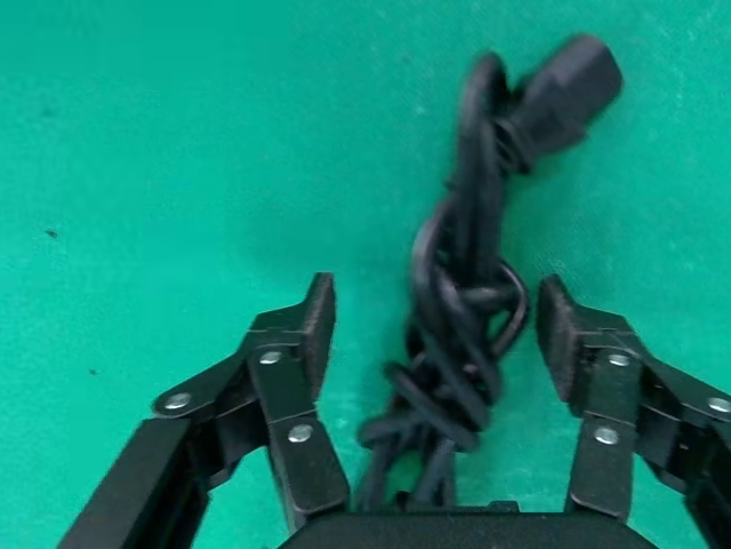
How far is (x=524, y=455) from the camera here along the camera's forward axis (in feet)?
0.60

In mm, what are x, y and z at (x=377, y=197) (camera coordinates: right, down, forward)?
(4, -25, 164)

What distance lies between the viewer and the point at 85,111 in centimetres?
16.9

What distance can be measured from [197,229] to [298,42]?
0.227 ft

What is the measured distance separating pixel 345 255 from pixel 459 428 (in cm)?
6.7

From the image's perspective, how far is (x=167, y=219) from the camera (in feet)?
0.57

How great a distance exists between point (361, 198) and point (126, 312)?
0.09 meters

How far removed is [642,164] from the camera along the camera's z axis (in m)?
0.15

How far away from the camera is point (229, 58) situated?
16.1cm

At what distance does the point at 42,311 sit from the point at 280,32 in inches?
5.06

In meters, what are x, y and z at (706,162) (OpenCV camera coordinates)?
(0.109, -0.036, 0.150)

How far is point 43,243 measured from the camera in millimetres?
181

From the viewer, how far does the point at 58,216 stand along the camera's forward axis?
0.583 feet

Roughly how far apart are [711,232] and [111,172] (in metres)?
0.20

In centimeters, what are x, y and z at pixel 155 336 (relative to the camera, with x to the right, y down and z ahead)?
(-7.4, 2.2, 18.3)

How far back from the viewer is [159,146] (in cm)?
16.9

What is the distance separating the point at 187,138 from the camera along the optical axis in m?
0.17

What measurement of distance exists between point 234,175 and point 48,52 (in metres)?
0.07
